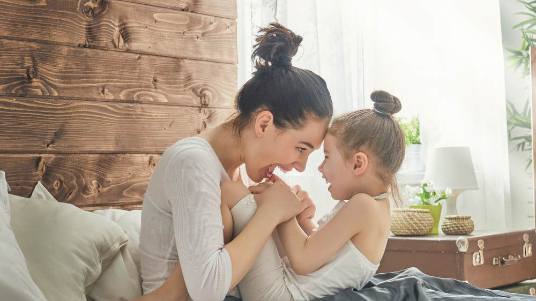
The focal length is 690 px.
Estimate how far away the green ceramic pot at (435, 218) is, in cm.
299.8
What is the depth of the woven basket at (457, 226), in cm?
286.1
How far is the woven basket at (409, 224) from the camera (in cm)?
286.3
